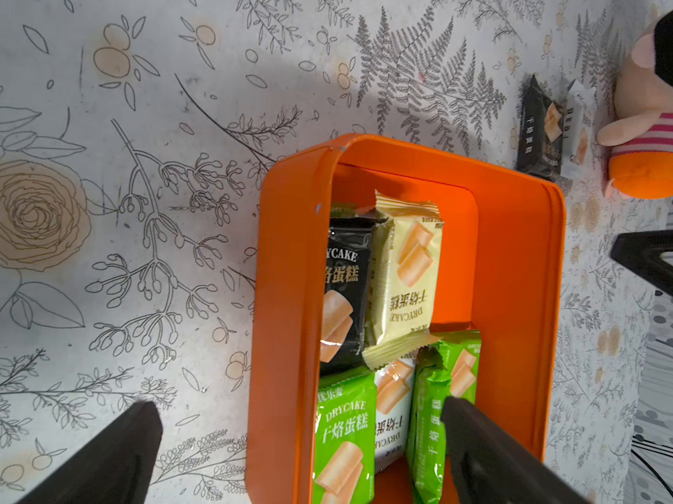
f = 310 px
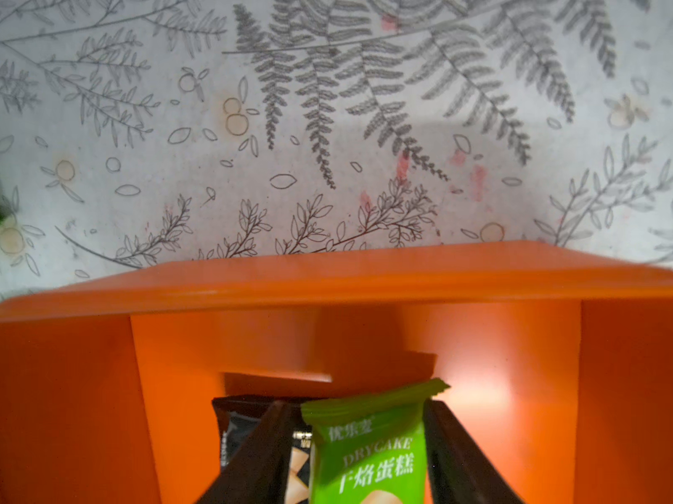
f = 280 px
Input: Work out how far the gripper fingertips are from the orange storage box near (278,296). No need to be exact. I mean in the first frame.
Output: The orange storage box near (278,296) is 2 inches away.
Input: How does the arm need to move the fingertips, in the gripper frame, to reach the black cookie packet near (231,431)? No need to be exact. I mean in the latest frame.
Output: I'd say 2 inches to the left, 1 inch down and 0 inches forward.
